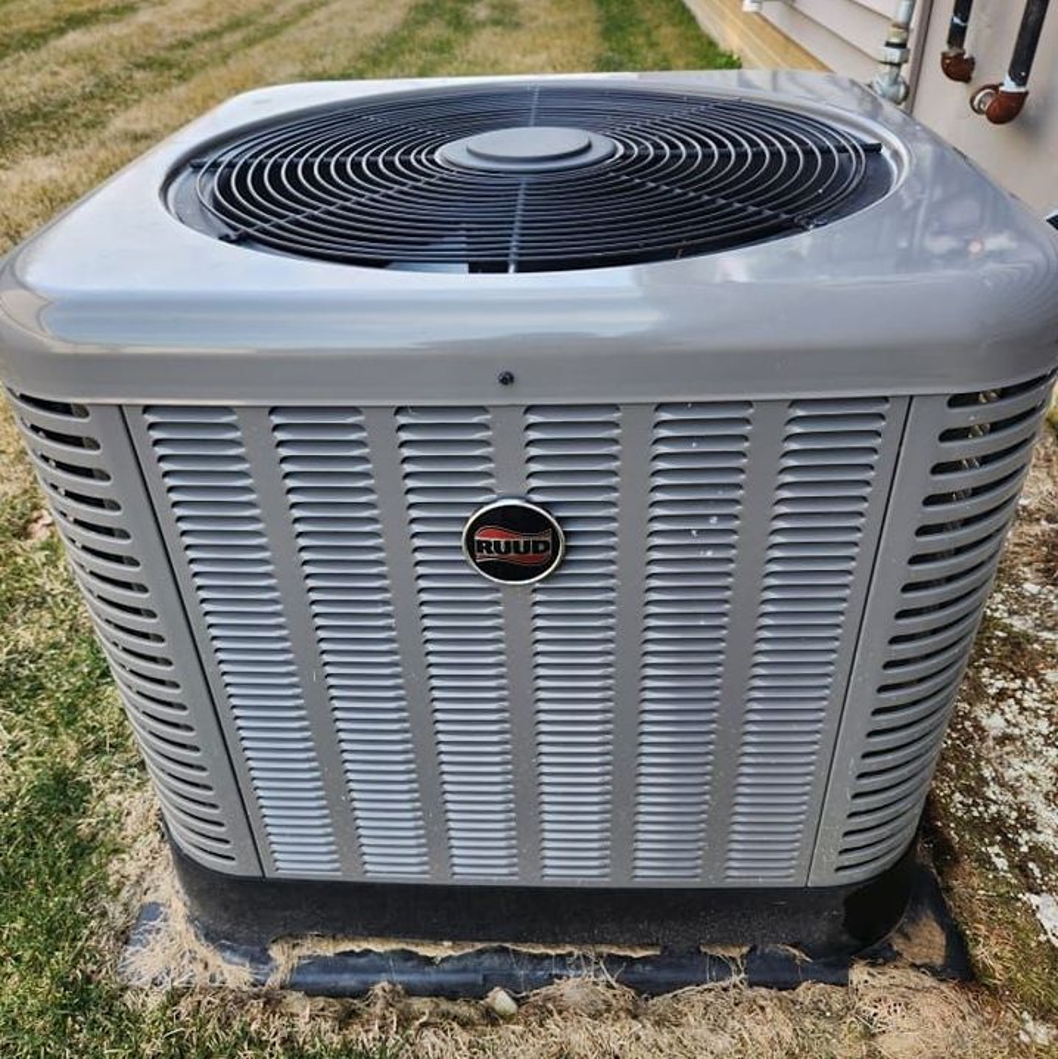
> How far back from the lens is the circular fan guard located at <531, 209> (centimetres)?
around 131.5 cm
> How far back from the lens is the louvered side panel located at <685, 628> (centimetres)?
around 124.8 cm
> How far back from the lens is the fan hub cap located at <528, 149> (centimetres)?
around 142.9 cm
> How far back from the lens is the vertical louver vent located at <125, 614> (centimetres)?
around 129.3 cm
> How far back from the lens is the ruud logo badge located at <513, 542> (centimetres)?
around 119.6 cm
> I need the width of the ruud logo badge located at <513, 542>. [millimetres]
around 77 mm
